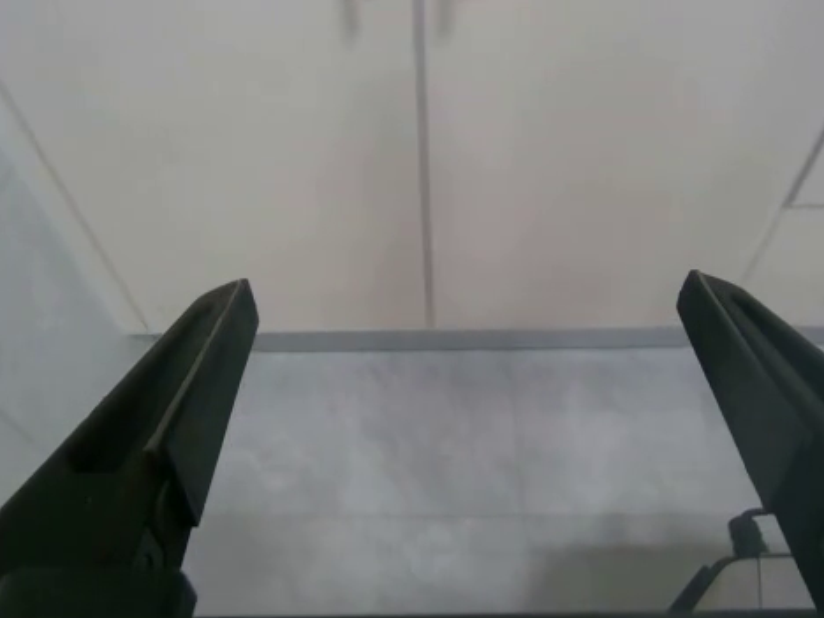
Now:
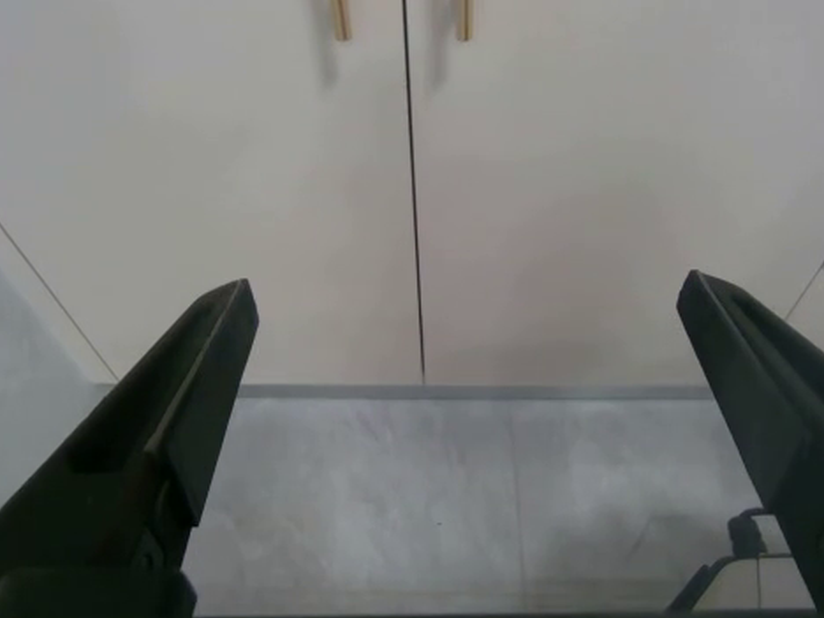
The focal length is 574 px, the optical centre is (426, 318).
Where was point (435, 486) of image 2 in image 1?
[442, 426]
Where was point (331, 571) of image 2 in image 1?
[348, 500]
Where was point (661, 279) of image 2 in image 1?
[642, 218]
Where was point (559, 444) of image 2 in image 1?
[555, 388]
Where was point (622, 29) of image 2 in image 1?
out of view
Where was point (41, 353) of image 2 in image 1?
[81, 302]
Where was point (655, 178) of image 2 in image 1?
[633, 120]
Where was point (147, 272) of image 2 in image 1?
[182, 218]
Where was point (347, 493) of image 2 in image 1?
[361, 433]
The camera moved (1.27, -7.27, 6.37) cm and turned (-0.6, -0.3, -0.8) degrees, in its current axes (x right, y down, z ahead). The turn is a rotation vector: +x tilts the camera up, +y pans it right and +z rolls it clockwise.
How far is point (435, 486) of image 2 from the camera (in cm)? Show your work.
In image 1: (442, 426)
Lens distortion: small
Corrected for the turn = (442, 426) rotated by (0.6, 0.3, 0.8) degrees = (444, 420)
Disparity in y = 420 - 486 = -66 px
Pixels from centre = 420 - 318 = 102 px
Depth = (focal length · move down - pixels from centre · move ahead) / disparity = (574 · (-7.27) - 102 · 6.37) / (-66) = (-4172.98 - 649.74) / (-66) = -4822.72 / (-66) = 73.1 cm
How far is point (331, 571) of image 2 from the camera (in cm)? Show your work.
In image 1: (348, 500)
Lens distortion: small
Corrected for the turn = (348, 500) rotated by (0.6, 0.3, 0.8) degrees = (349, 492)
Disparity in y = 492 - 571 = -79 px
Pixels from centre = 492 - 318 = 174 px
Depth = (focal length · move down - pixels from centre · move ahead) / disparity = (574 · (-7.27) - 174 · 6.37) / (-79) = (-4172.98 - 1108.38) / (-79) = -5281.36 / (-79) = 66.9 cm
